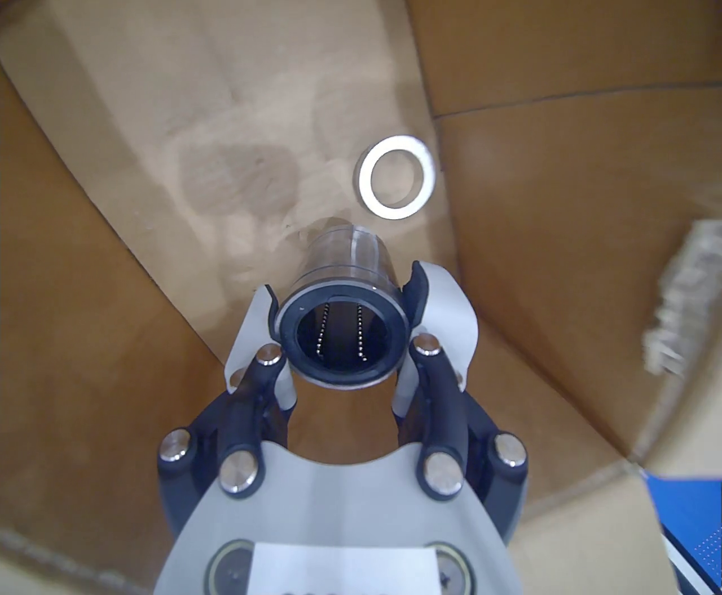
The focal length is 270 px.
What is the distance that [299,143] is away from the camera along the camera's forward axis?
160mm

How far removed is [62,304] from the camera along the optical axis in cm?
11.9

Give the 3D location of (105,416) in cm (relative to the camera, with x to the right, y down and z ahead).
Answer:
(-11.6, 6.2, 12.0)

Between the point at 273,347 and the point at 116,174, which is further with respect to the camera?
the point at 116,174

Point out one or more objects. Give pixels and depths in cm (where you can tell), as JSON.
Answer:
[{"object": "metal cylindrical bearing", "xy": [344, 264], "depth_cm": 10.1}, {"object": "flat metal ring", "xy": [397, 177]}, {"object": "box", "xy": [114, 283], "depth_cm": 15.4}]

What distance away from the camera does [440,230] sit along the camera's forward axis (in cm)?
20.3

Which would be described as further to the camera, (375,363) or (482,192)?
(482,192)

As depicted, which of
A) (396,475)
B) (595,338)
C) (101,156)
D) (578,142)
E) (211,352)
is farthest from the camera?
(211,352)

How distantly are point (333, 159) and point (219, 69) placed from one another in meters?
0.08

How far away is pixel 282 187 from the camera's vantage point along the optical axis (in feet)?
0.56

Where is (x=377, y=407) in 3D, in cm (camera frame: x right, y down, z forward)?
(1.8, 8.4, 18.3)

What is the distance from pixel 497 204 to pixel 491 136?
0.04 m

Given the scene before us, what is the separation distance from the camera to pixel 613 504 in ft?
0.35

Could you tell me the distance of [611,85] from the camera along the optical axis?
0.07 metres

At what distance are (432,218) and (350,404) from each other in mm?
148

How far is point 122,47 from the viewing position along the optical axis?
12.4 cm

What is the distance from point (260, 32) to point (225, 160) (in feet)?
0.23

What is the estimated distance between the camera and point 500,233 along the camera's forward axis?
15.0cm
